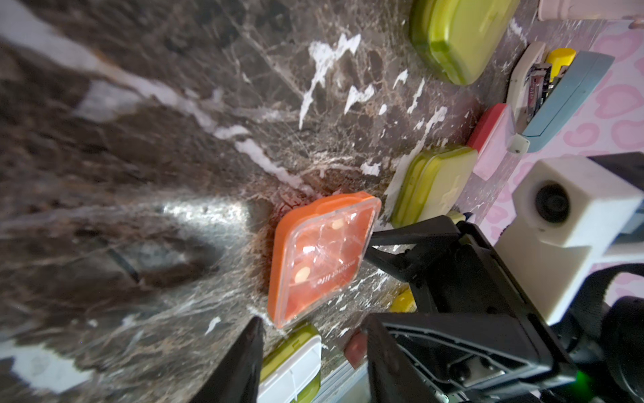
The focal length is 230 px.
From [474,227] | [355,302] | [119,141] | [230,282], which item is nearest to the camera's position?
[119,141]

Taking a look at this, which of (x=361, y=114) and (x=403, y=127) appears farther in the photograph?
(x=403, y=127)

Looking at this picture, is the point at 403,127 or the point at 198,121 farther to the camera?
the point at 403,127

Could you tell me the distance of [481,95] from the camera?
0.213 m

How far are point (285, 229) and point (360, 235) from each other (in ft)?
0.193

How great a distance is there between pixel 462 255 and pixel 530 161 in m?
0.705

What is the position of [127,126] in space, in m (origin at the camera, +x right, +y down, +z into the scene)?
(-0.050, -0.019, 0.060)

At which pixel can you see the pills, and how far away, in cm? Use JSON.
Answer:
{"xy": [302, 275], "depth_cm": 11.9}

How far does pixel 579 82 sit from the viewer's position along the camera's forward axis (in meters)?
0.207

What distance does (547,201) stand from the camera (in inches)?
4.42

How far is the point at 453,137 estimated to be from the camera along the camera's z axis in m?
0.214

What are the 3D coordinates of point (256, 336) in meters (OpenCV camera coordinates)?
(-0.021, 0.046, 0.081)

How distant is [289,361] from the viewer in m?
0.166

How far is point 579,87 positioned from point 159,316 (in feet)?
1.190

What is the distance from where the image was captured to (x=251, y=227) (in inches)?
4.05

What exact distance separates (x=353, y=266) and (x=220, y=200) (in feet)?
0.320

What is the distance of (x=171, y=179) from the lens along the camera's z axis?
7.3 cm

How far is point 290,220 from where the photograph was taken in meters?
0.100
